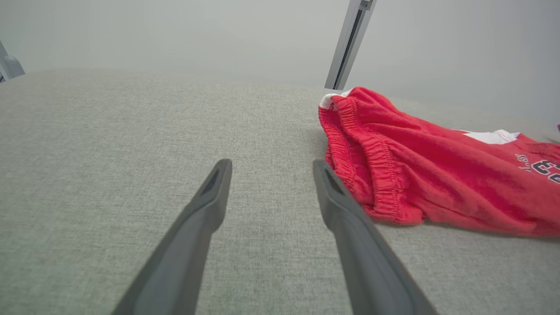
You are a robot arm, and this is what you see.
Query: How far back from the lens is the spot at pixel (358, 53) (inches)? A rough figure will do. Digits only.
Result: 25
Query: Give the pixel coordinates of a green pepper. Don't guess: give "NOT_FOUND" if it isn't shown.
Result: NOT_FOUND
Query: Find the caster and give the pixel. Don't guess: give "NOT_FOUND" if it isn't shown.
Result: NOT_FOUND
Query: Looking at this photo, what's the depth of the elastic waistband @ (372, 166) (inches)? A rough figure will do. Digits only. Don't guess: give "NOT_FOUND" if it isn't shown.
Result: 7
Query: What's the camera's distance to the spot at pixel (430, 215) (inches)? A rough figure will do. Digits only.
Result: 7
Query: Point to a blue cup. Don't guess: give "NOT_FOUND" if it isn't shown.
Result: NOT_FOUND
